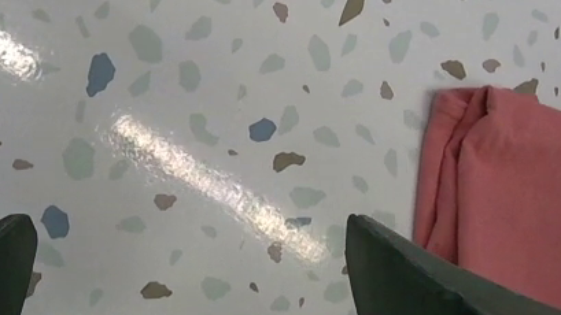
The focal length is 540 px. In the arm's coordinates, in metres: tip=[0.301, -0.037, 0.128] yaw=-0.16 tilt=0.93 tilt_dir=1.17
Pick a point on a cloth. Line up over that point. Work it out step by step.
Cloth: at (532, 192)
Where the gripper would land: (123, 203)
Offset right in the picture ≈ 0.252 m
Offset up in the picture ≈ 0.003 m
Picture right, in the arm's axes = (cos(yaw), sin(yaw)) = (cos(-0.16), sin(-0.16)) = (0.987, -0.159)
Picture up, in the arm's axes = (-sin(yaw), cos(yaw)) = (0.159, 0.987)
Move = offset right × picture right + offset up × picture up = 0.252 × (0.987, -0.159) + 0.003 × (0.159, 0.987) = (0.249, -0.037) m
Goal = tip + move = (0.301, -0.037) + (0.249, -0.037) = (0.550, -0.074) m
Length of the move = √(0.249² + (-0.037)²) = 0.252 m
Lined up before moving (within 0.02 m)? 0.252 ≥ 0.02, so no
